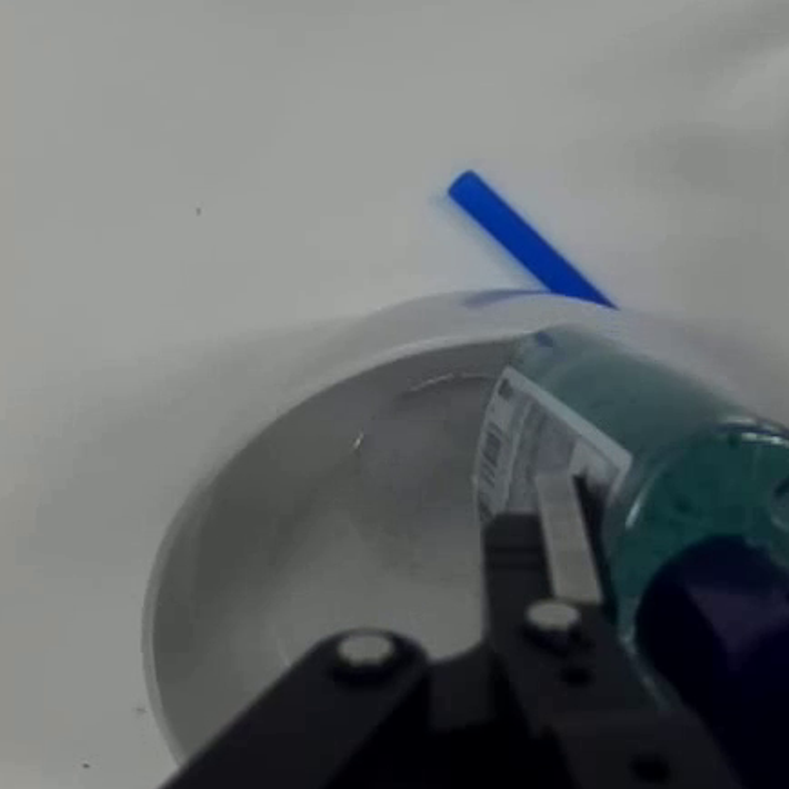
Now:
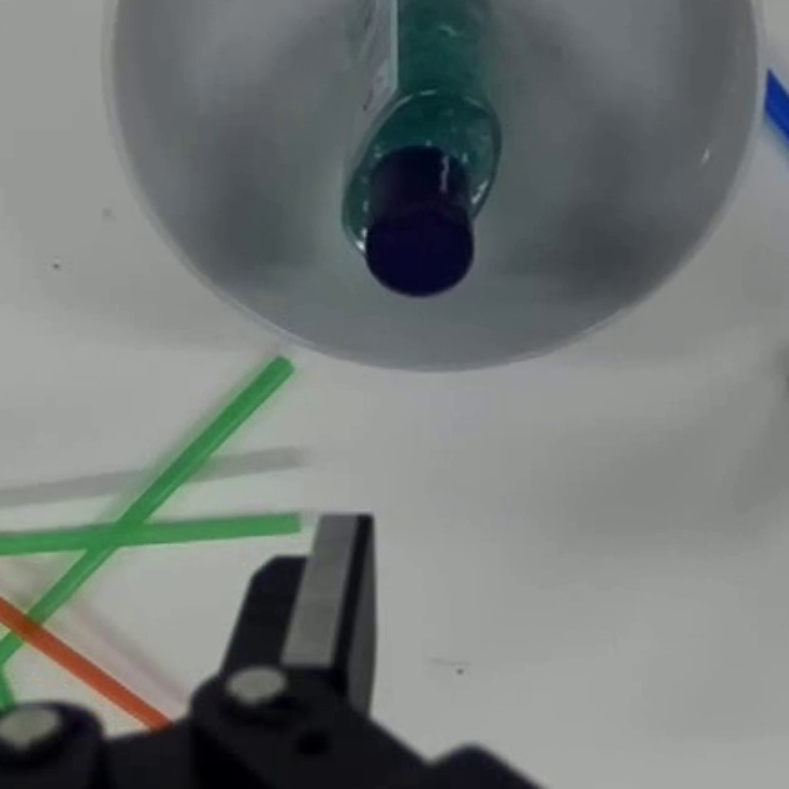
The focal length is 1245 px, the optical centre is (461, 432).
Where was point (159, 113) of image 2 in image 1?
[199, 658]
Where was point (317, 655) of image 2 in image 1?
on the gripper
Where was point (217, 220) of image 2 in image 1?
hidden
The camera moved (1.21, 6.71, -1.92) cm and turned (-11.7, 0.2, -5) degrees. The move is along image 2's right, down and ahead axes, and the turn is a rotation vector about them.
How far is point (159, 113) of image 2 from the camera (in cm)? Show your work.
Same point in image 1: (199, 658)
Lens distortion: small
Corrected for the turn = (199, 658) rotated by (11.7, -0.2, 5) degrees = (191, 378)
Shift in y = 378 − 113 = 265 px
Pixels from centre = 378 − 432 = -54 px
Depth = (focal length × move down − pixels from centre × move ahead) / shift = (1245 × 6.71 − (-54) × (-1.92)) / 265 = (8353.95 − 103.68) / 265 = 8250.27 / 265 = 31.1 cm
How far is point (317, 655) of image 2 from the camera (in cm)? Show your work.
Same point in image 1: it moves with the camera, so can't triangulate
Estimated depth ≈ 12.3 cm
